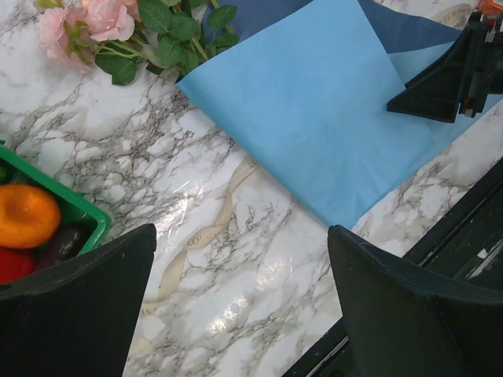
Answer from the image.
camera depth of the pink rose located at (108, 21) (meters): 0.374
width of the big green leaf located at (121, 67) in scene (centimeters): 3.6
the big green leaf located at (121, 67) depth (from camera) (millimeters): 417
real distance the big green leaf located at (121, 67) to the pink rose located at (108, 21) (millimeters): 58
